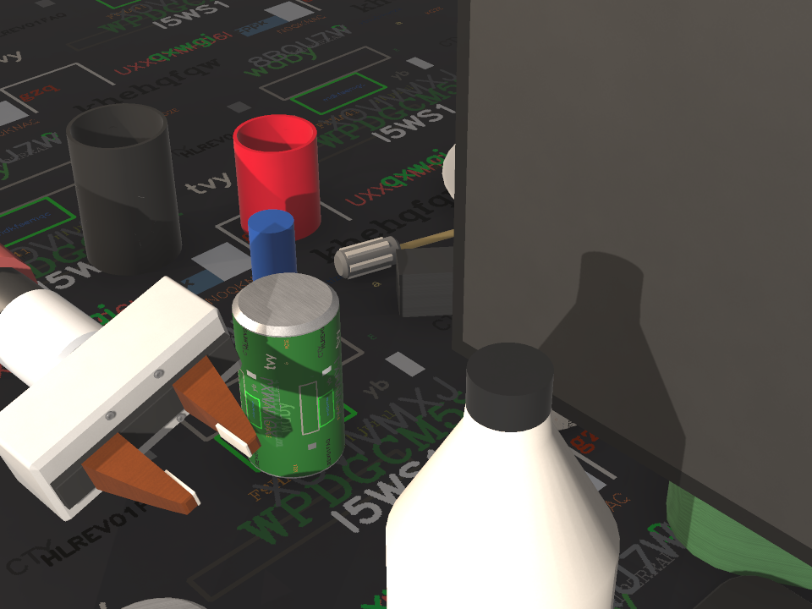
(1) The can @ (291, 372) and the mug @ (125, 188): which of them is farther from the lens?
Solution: The mug.
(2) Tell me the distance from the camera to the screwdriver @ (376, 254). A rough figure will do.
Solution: About 42 inches.
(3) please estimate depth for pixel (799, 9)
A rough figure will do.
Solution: About 20 inches.
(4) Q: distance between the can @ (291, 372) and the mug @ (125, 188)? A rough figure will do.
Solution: About 11 inches.
